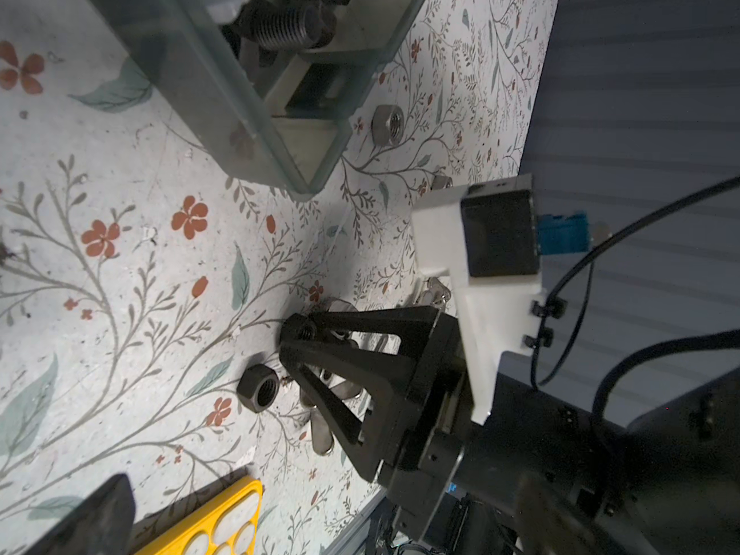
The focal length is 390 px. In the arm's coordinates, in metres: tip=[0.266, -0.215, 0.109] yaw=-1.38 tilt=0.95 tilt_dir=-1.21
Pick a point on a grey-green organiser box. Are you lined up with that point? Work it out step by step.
Grey-green organiser box: pixel (275, 140)
Going straight down, the gripper lands at: (115, 367)
Gap right in the picture ≈ 0.036 m
Gap up in the picture ≈ 0.078 m
Picture right, in the arm's axes = (cos(yaw), sin(yaw)) = (cos(-1.38), sin(-1.38)) = (0.190, -0.982)
Picture up, in the arm's axes = (-sin(yaw), cos(yaw)) = (0.982, 0.190)
Move = gap right × picture right + gap up × picture up = 0.036 × (0.190, -0.982) + 0.078 × (0.982, 0.190) = (0.083, -0.021) m
Goal = tip + move = (0.266, -0.215) + (0.083, -0.021) = (0.349, -0.236) m
Length of the move = √(0.083² + (-0.021)²) = 0.086 m
Lined up (within 0.02 m)? 0.086 ≥ 0.02, so no
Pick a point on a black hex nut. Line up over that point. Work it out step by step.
Black hex nut: pixel (256, 391)
Going straight down, the gripper lands at: (115, 367)
Gap right in the picture ≈ 0.062 m
Gap up in the picture ≈ -0.039 m
Picture right, in the arm's axes = (cos(yaw), sin(yaw)) = (cos(-1.38), sin(-1.38)) = (0.190, -0.982)
Picture up, in the arm's axes = (-sin(yaw), cos(yaw)) = (0.982, 0.190)
Move = gap right × picture right + gap up × picture up = 0.062 × (0.190, -0.982) + (-0.039) × (0.982, 0.190) = (-0.027, -0.068) m
Goal = tip + move = (0.266, -0.215) + (-0.027, -0.068) = (0.239, -0.283) m
Length of the move = √((-0.027)² + (-0.068)²) = 0.073 m
Lined up before the move (within 0.02 m)? 0.073 ≥ 0.02, so no
